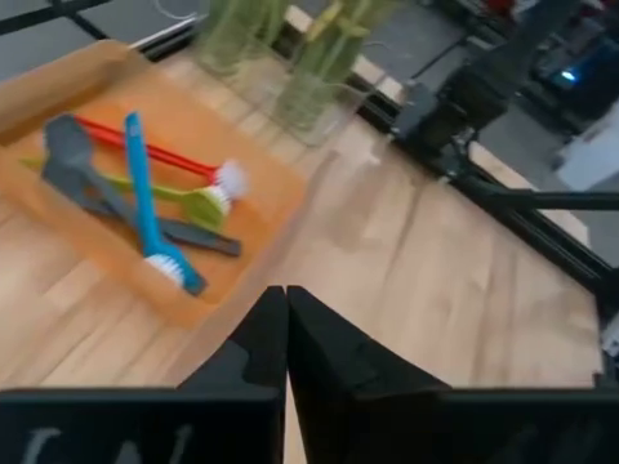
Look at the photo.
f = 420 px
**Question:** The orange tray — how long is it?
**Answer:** Around 28 cm, longest side.

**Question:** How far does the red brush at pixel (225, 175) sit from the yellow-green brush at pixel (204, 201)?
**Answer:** My estimate is 4 cm.

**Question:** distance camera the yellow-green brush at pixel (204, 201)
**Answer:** It's roughly 40 cm from the lens.

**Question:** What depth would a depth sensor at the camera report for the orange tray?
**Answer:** Roughly 45 cm from the viewpoint.

